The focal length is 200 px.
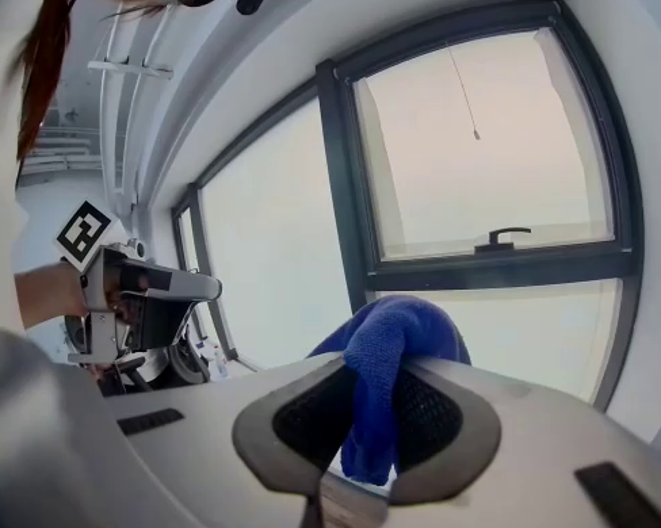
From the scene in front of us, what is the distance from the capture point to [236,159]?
125.4 centimetres

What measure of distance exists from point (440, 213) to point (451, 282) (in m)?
0.230

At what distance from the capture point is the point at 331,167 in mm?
696

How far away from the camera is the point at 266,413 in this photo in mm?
54

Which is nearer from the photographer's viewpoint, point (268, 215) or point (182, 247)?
point (268, 215)

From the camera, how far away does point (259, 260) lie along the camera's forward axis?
127.1 centimetres

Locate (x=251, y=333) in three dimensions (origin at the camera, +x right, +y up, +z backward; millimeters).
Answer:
(-646, -557, -1605)

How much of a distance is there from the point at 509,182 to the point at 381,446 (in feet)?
2.284

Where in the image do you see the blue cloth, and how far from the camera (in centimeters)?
(390,337), 8.4 centimeters

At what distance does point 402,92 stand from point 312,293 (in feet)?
3.102

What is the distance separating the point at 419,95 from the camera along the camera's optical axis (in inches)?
21.03

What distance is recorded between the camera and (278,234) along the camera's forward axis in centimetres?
109.4

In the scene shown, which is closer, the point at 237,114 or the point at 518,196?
the point at 518,196

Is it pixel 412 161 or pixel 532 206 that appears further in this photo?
pixel 412 161

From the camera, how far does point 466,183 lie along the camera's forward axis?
0.518m

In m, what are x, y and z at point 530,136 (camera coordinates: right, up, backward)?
(0.566, 0.380, -0.357)

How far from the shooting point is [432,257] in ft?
1.944

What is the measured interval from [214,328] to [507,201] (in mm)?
2363
